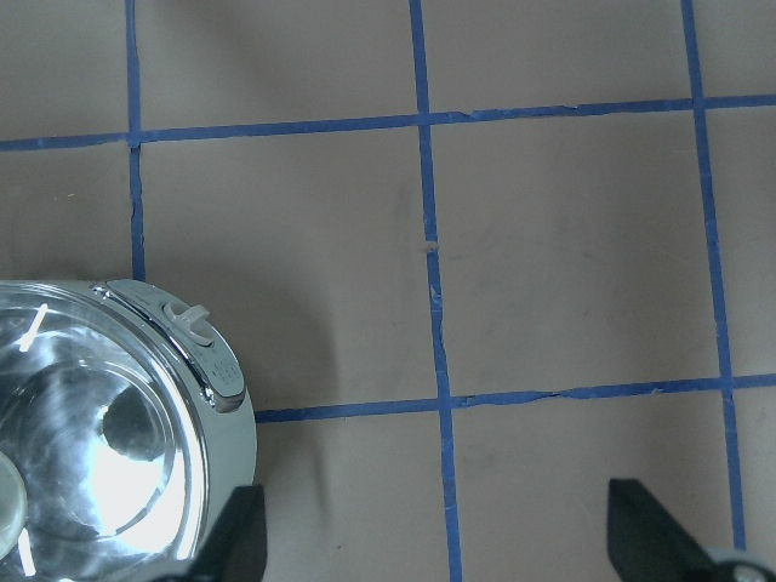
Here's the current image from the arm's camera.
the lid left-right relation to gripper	Left.
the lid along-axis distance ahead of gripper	24.7 centimeters.
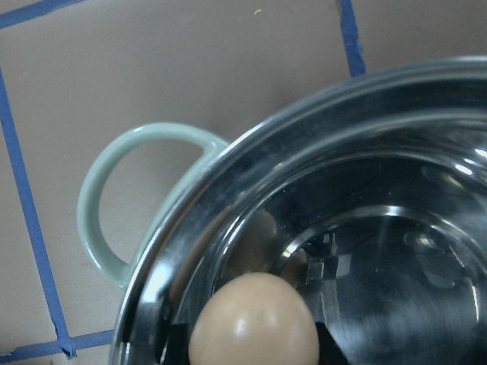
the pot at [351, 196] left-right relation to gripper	Right.
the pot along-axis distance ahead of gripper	4.6 centimeters.
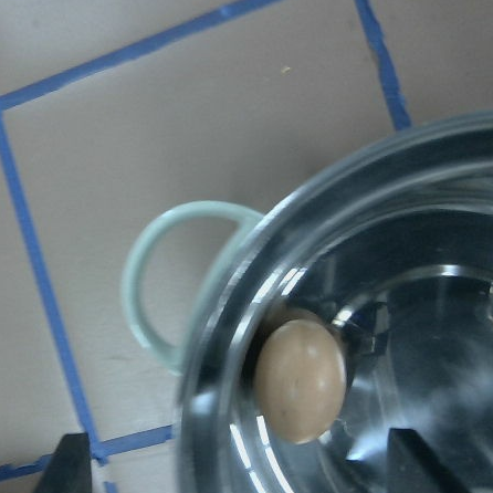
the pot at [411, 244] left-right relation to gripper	Right.
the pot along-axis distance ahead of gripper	9.0 centimeters.
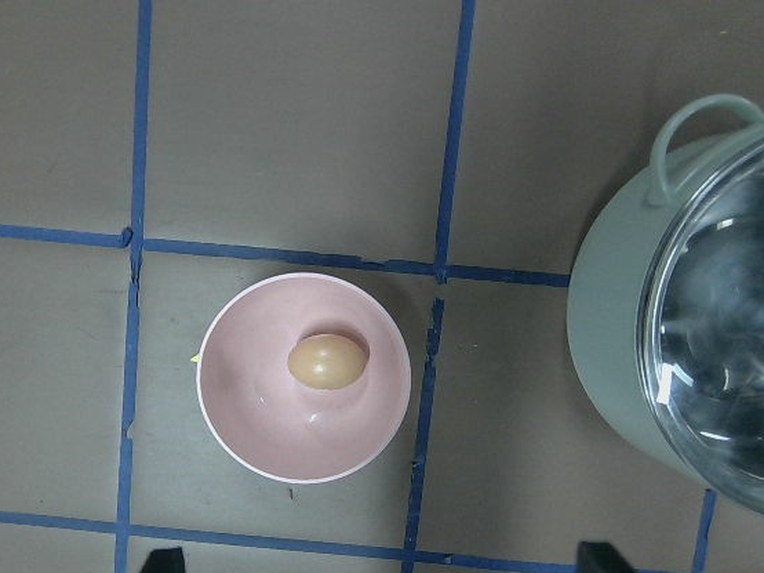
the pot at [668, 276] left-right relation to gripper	Right.
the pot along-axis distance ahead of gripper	21.6 centimeters.
